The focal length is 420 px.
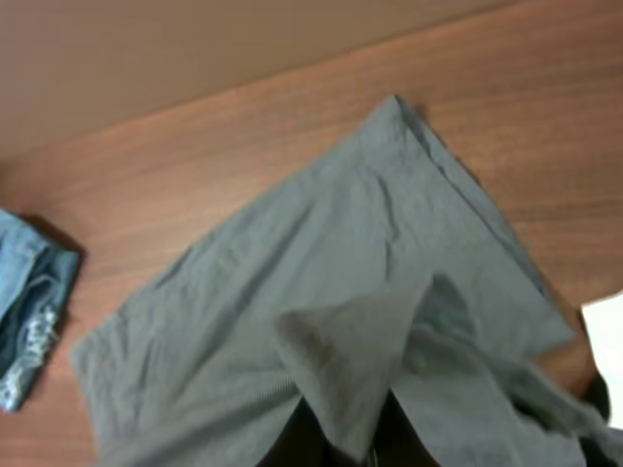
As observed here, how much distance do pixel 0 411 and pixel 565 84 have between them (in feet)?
2.623

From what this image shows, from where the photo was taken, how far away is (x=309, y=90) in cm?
50.9

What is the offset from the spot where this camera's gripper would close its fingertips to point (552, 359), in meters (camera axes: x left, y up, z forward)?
(-0.177, -0.063, 0.214)

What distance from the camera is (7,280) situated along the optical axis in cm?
60.6

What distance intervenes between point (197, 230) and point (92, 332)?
198mm

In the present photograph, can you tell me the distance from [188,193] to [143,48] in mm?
179

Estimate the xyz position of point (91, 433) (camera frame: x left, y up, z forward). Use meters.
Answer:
(0.259, -0.238, 0.519)

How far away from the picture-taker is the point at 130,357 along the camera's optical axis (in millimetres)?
525

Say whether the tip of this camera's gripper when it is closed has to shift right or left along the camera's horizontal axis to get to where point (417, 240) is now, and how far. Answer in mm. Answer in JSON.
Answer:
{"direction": "right", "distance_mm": 92}

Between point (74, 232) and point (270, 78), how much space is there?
0.375 meters

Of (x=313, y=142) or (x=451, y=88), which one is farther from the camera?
(x=313, y=142)

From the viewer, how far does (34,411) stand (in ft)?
1.904

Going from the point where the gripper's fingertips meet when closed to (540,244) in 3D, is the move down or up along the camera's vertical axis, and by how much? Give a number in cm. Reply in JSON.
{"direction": "up", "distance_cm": 2.5}

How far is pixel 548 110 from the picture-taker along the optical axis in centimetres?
36.3

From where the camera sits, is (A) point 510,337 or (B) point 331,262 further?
(B) point 331,262

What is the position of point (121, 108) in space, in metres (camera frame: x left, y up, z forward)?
(0.277, 0.184, 0.640)

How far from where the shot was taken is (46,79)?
58.0 cm

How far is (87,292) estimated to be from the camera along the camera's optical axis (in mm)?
600

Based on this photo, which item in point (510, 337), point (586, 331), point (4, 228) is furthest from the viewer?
point (4, 228)

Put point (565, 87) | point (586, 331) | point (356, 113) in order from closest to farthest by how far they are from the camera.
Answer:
point (586, 331) < point (565, 87) < point (356, 113)

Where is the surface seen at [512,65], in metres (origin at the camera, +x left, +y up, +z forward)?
(-0.195, 0.164, 0.392)

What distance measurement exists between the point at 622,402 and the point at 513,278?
0.374ft

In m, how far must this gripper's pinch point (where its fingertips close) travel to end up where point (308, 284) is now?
0.340

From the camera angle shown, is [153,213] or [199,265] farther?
[153,213]

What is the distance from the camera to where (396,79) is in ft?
1.484

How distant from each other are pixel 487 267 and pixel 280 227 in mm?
222

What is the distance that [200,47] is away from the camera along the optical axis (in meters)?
0.503
